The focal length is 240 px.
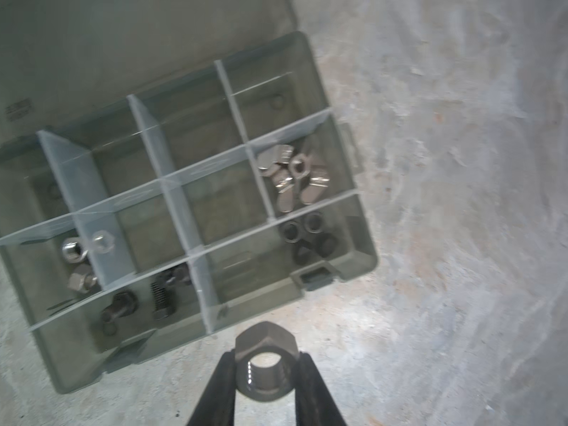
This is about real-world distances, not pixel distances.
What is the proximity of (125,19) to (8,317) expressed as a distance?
12.15 inches

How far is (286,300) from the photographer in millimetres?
207

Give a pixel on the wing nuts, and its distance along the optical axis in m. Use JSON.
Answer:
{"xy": [295, 176], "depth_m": 0.230}

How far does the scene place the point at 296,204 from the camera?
0.239 meters

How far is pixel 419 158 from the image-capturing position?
268 mm

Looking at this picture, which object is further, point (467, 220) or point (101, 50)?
point (467, 220)

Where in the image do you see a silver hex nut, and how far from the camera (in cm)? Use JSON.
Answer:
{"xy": [265, 339], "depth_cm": 9.0}

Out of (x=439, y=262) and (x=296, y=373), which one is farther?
(x=439, y=262)

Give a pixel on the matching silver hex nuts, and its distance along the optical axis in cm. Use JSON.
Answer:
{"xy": [75, 250], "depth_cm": 22.1}

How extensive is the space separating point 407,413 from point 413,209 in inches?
8.34

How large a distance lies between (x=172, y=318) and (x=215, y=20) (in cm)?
28.5

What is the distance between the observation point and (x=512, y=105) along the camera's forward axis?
11.02 inches

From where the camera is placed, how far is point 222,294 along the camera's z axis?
24.3 cm

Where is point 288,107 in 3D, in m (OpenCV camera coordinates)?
(0.002, -0.099, 0.248)

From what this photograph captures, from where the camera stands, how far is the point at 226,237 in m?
0.239

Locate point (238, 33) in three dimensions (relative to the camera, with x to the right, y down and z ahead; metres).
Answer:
(-0.047, -0.165, 0.242)

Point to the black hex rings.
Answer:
(308, 235)

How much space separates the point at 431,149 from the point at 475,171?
5.3 cm

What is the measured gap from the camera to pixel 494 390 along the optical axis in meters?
0.280

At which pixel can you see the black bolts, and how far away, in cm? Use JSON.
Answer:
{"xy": [160, 294], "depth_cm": 23.0}

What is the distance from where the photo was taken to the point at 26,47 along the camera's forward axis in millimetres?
219
